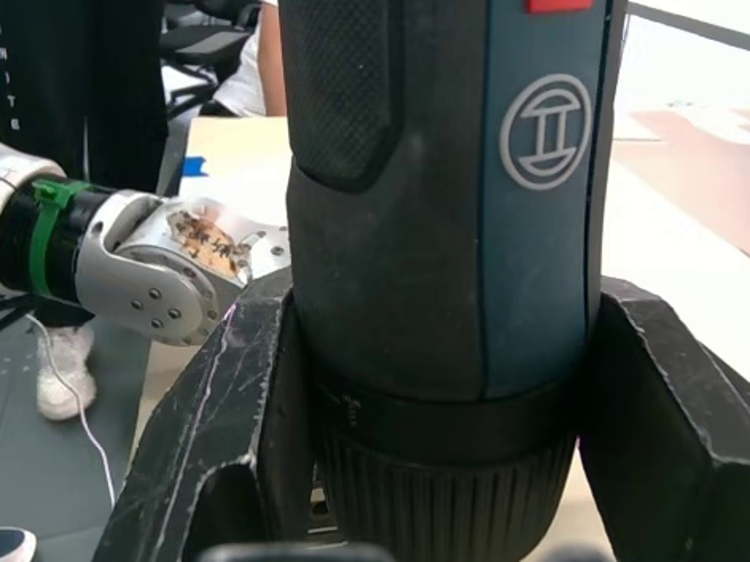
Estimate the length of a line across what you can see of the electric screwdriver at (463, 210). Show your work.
Physical span ≈ 3.4 cm
Edge pixels: (289, 210), (602, 210)
Span in the image = 602 - 289 = 313 px
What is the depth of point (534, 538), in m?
0.085
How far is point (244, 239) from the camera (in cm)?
26.6
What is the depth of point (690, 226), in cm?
46.7
